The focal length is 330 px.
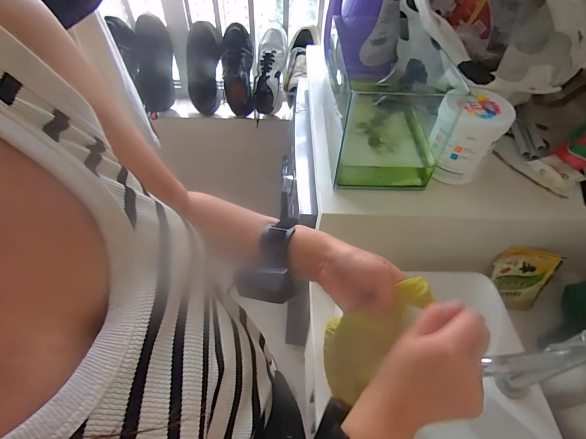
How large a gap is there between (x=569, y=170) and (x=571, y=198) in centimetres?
8.0

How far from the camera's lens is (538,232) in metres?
0.645

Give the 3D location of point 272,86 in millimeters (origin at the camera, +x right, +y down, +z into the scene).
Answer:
(-73, -468, 1158)

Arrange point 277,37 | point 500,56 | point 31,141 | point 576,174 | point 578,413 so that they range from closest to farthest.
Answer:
point 31,141 → point 578,413 → point 576,174 → point 500,56 → point 277,37

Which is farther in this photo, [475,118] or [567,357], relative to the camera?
[475,118]

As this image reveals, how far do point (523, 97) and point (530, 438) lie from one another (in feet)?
2.212

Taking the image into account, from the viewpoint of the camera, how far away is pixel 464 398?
261mm

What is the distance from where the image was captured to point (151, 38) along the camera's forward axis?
3.875ft

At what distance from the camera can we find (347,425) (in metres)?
0.279

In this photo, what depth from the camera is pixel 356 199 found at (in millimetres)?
624

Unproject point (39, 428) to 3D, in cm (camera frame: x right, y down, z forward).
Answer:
(-11.8, 9.8, 15.3)

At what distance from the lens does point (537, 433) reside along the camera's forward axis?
49.8 cm

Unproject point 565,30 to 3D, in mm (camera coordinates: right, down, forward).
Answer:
(536, -372, 646)

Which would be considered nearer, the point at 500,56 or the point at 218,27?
the point at 500,56

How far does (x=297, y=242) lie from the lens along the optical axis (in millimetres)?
371

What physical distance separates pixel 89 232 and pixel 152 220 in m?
0.046

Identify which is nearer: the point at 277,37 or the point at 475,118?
the point at 475,118

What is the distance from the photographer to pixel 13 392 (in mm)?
156

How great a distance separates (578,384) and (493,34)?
72.5 centimetres

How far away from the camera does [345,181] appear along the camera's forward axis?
61.6 cm

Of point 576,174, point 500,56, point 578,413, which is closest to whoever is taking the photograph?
point 578,413

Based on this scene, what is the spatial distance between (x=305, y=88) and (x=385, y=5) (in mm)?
425

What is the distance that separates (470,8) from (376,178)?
1.657 ft
